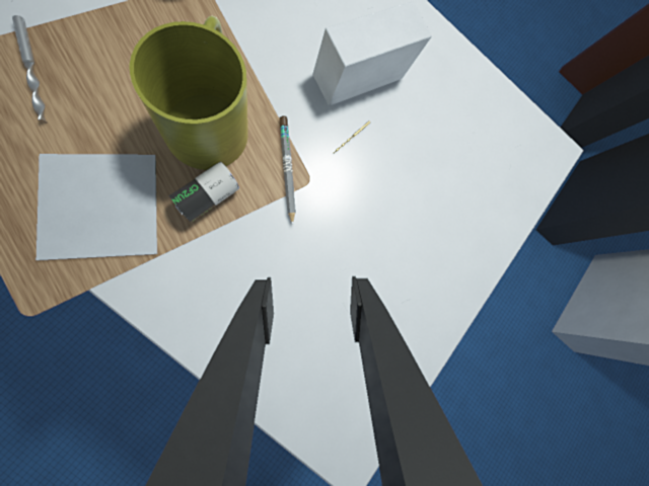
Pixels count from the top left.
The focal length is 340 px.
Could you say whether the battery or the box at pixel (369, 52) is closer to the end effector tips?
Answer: the battery
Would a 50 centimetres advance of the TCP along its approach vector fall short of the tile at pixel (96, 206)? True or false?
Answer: false
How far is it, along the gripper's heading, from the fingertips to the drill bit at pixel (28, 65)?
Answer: 29.1 centimetres
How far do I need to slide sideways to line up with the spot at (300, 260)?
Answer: left by 1.3 centimetres
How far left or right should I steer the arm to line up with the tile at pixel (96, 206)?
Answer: left by 21.3 centimetres
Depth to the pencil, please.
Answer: 37.5 centimetres
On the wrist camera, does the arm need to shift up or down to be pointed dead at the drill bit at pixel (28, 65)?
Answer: up
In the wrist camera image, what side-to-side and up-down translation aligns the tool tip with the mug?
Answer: left by 12.2 centimetres, up by 4.8 centimetres
